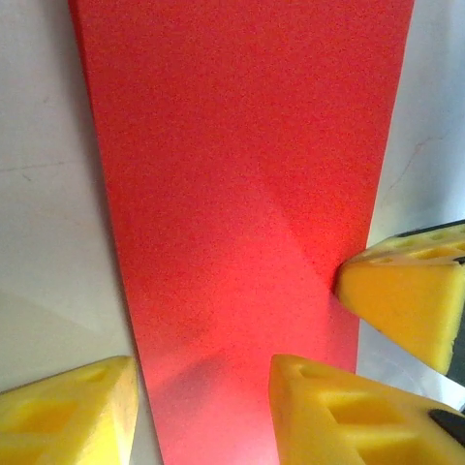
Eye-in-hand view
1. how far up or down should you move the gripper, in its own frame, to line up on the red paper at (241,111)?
Up by 2.3 inches
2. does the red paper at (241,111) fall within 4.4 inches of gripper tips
Yes
